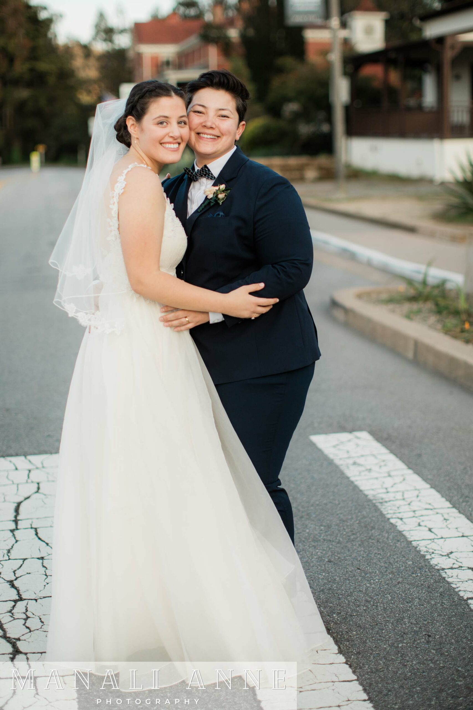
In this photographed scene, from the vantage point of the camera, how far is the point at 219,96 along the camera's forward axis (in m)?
2.85

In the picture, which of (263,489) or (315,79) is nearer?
(263,489)

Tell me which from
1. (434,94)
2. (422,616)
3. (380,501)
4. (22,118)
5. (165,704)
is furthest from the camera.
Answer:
(22,118)

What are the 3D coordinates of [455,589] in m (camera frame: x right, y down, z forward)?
(0.92, 0.99, 3.26)

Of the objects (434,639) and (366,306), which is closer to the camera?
(434,639)

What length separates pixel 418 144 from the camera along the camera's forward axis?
25.3m

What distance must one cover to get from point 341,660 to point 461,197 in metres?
12.7

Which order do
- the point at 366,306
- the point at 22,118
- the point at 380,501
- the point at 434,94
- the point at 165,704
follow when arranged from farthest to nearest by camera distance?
the point at 22,118 > the point at 434,94 > the point at 366,306 > the point at 380,501 > the point at 165,704

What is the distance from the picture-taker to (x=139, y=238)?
2.63 metres

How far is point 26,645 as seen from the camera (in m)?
2.90

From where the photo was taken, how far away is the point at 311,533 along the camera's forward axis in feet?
12.6

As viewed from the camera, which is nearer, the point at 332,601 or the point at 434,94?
the point at 332,601

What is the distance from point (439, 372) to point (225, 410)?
13.2ft

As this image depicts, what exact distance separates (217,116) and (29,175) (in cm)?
4682

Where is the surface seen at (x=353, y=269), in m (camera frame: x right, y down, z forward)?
(1.77, -1.30, 11.75)

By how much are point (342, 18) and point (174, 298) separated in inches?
1934

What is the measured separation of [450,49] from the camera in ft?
80.1

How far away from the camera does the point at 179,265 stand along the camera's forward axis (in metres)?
3.01

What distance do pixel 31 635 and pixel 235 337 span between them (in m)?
1.38

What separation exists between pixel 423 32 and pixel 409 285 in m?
22.8

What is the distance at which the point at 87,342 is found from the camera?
112 inches

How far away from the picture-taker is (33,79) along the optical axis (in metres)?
75.4

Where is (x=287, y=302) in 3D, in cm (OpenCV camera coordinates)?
(19, -20, 296)
